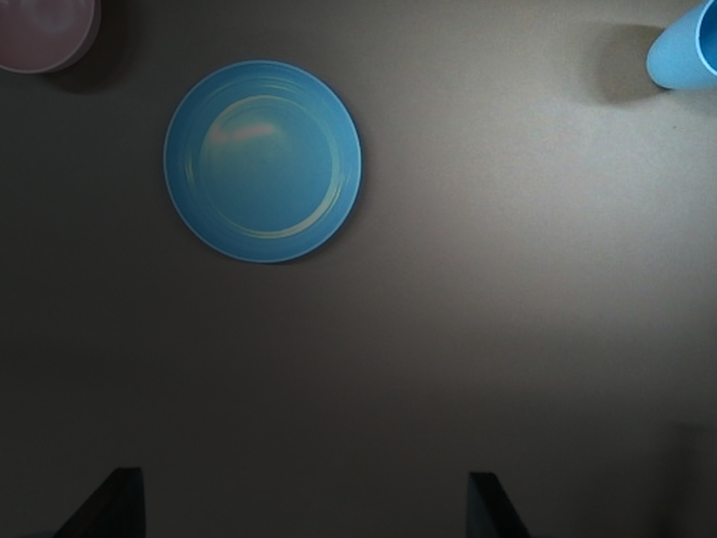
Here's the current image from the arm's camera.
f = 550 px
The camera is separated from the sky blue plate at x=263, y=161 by 566 mm.
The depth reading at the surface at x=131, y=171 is 573 mm.
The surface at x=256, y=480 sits 622 mm from the camera.
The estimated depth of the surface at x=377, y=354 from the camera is 601 mm.
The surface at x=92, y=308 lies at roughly 592 mm from the camera.
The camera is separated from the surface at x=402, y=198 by 578 mm.
